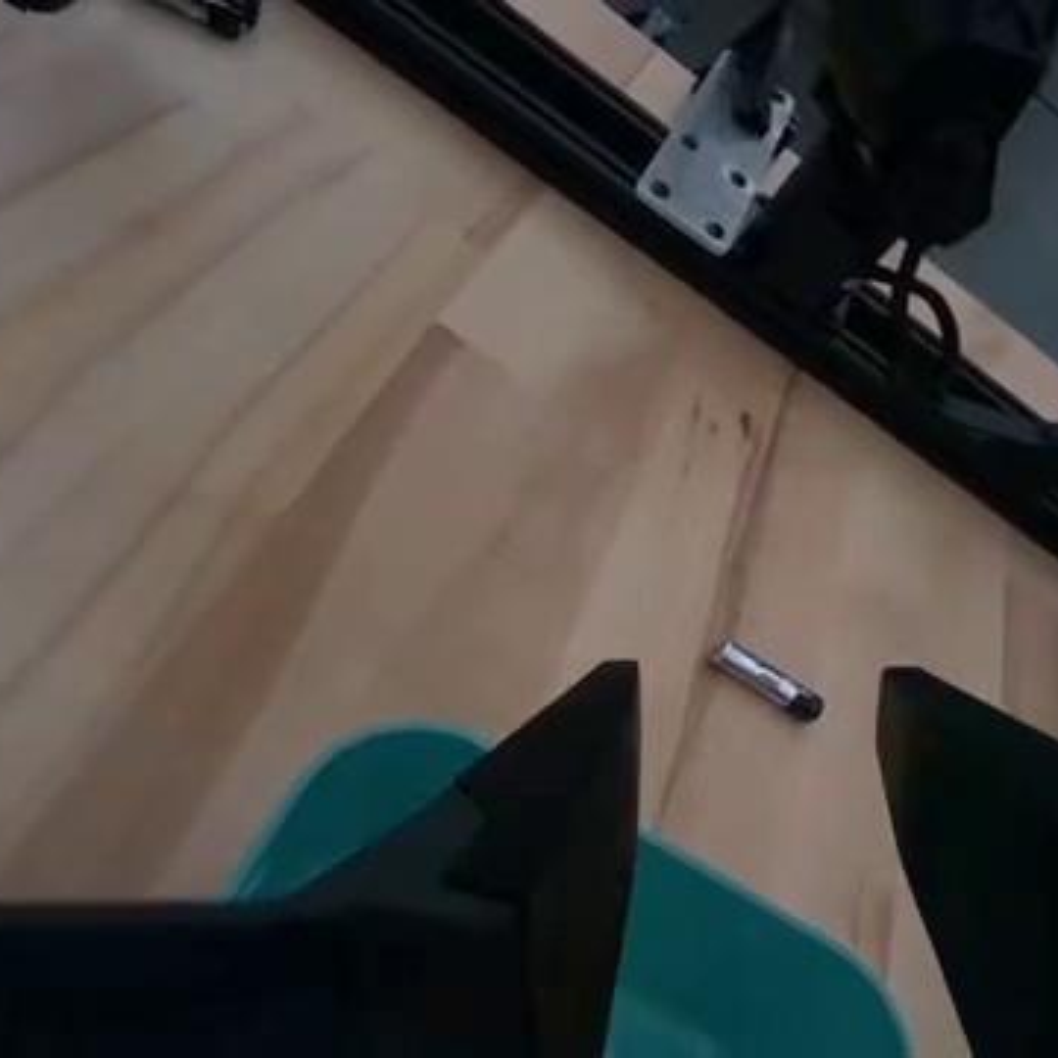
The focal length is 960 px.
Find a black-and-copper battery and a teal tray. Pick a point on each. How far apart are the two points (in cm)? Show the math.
Black-and-copper battery: pixel (768, 680), depth ≈ 33.0 cm
Teal tray: pixel (736, 985), depth ≈ 24.2 cm
Gap across the image ≈ 6.7 cm
Depth gap = 33.0 - 24.2 = 8.8 cm
Straight-line distance = √(gap across the image² + depth gap²) = √(6.7² + 8.8²) = 11.1 cm
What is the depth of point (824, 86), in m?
0.382
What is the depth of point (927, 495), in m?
0.452
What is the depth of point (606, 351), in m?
0.382
